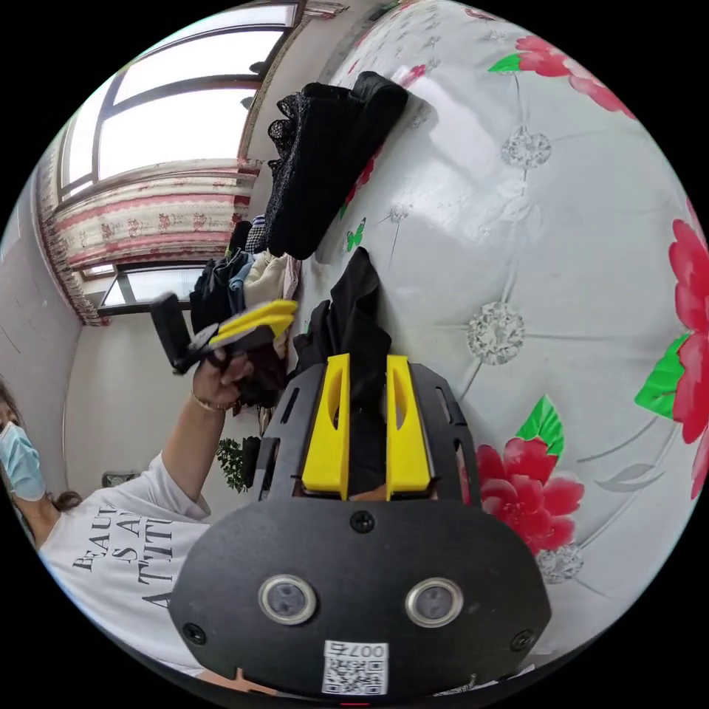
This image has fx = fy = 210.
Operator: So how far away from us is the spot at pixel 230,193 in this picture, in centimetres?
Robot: 119.0
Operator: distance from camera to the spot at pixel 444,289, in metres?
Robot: 0.141
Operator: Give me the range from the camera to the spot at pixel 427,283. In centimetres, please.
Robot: 15.5
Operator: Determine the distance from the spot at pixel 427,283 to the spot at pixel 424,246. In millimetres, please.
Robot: 35
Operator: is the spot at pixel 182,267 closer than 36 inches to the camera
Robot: No
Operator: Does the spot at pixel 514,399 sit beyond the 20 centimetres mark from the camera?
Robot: No
